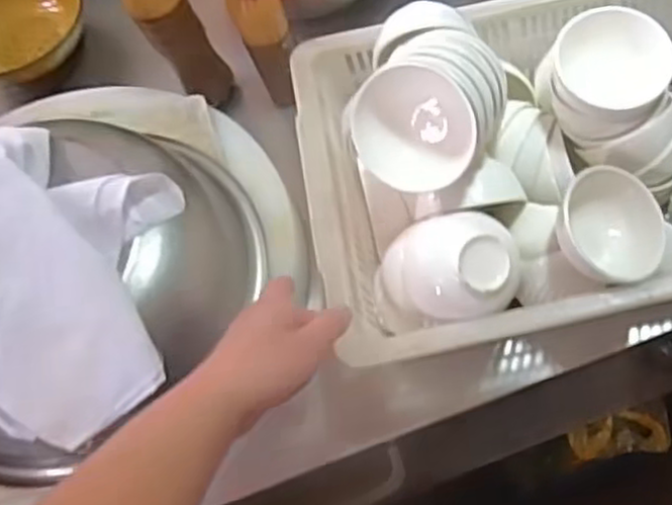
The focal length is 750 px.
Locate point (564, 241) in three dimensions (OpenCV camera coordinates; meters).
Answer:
(0.207, -0.010, 0.651)

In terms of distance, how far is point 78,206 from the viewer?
71.2 centimetres

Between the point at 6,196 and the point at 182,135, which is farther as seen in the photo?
the point at 182,135

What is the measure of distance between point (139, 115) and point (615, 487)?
112.4 centimetres

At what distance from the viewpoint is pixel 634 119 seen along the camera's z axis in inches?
27.19

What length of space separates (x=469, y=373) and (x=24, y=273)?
1.377 ft

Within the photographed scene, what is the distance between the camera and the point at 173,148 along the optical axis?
0.816m

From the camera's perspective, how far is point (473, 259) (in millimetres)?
653

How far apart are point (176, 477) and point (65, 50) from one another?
28.59 inches

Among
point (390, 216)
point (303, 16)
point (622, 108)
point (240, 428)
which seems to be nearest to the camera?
point (240, 428)

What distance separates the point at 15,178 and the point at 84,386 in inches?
7.30

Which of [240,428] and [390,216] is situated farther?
[390,216]

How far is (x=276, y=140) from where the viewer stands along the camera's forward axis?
38.92 inches

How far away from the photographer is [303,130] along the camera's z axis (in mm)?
799

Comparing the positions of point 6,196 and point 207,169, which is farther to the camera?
point 207,169

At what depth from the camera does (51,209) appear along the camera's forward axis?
0.709 m

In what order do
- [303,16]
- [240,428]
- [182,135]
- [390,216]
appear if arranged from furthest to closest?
[303,16]
[182,135]
[390,216]
[240,428]

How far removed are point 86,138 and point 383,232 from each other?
0.976ft

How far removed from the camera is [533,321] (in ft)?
2.204

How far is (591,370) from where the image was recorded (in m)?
1.157

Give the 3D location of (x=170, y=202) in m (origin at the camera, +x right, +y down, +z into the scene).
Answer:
(-0.145, -0.046, 0.740)

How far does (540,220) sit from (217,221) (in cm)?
33.4

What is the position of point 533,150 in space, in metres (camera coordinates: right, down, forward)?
(0.205, -0.106, 0.750)
